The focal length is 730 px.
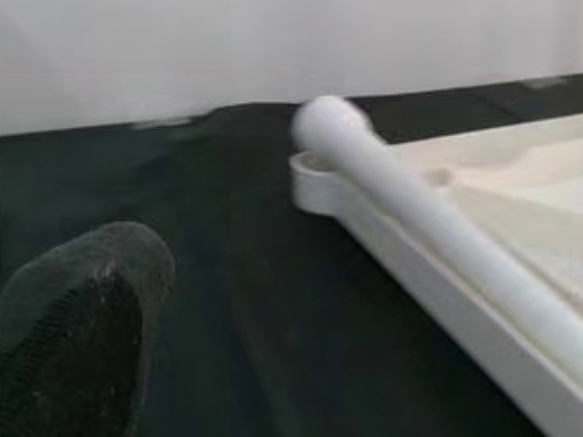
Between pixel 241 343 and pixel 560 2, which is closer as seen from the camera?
pixel 241 343

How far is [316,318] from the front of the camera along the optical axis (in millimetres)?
390

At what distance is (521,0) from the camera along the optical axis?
2.472 ft

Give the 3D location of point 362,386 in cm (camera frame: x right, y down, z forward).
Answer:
(3.4, 7.8, 34.5)

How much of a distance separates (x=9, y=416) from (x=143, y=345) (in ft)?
0.091

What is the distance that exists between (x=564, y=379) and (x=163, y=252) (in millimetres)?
230

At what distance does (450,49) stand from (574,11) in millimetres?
157

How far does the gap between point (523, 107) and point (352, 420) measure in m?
0.516

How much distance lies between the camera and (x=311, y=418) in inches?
12.98

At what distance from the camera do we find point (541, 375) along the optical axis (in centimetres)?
29.9

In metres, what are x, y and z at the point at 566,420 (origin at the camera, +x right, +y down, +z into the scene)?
(0.110, 0.080, 0.288)

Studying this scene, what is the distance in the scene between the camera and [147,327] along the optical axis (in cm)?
9.4

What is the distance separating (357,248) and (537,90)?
1.461 ft

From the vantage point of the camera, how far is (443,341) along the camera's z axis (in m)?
0.369

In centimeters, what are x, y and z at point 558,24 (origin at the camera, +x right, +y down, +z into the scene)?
(30.0, -21.8, 77.9)

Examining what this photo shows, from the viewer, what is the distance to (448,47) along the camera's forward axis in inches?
29.80

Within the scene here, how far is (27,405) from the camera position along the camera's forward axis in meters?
0.068

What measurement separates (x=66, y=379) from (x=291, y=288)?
0.344 meters

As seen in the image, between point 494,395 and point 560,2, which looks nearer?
point 494,395

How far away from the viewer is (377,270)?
428 mm
